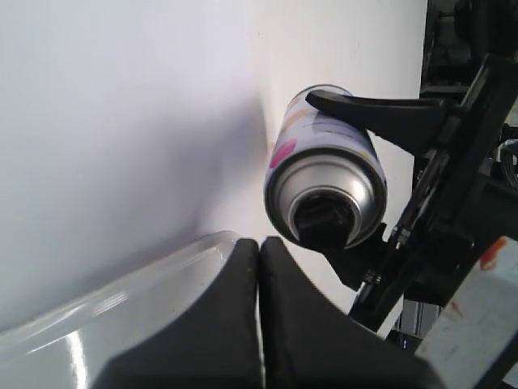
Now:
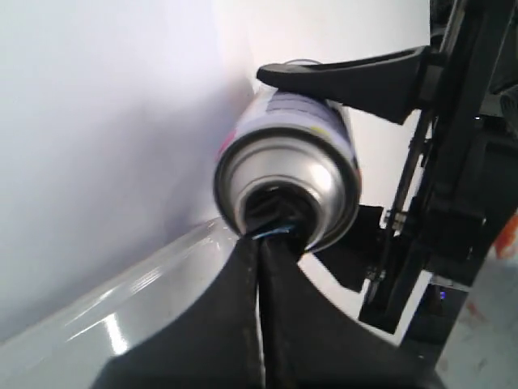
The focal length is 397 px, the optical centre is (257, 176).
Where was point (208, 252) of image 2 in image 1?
[211, 260]
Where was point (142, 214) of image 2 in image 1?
[163, 218]
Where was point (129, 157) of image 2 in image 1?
[161, 168]
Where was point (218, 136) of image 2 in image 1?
[232, 159]
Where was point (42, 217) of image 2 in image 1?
[88, 210]
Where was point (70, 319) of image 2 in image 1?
[96, 302]
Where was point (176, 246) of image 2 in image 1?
[187, 251]
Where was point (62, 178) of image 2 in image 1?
[108, 179]
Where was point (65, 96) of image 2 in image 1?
[121, 111]
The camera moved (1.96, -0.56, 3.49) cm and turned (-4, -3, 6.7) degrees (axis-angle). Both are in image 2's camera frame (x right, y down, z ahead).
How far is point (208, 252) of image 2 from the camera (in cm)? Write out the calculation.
Same point in image 1: (211, 260)
Lens distortion: small
Corrected for the turn = (211, 260) rotated by (4, 3, -6.7) degrees = (241, 235)
Disparity in x = 241 - 208 = 33 px
Pixels from centre = 241 - 257 = -16 px
Depth = (focal length * move right - pixels from centre * move ahead) / disparity = (397 * 1.96 - (-16) * 3.49) / 33 = (778.12 - (-55.84)) / 33 = 833.96 / 33 = 25.3 cm
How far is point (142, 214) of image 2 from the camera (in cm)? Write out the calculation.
Same point in image 1: (163, 218)
Lens distortion: small
Corrected for the turn = (163, 218) rotated by (4, 3, -6.7) degrees = (189, 199)
Disparity in x = 189 - 142 = 47 px
Pixels from centre = 189 - 257 = -68 px
Depth = (focal length * move right - pixels from centre * move ahead) / disparity = (397 * 1.96 - (-68) * 3.49) / 47 = (778.12 - (-237.32)) / 47 = 1015.44 / 47 = 21.6 cm
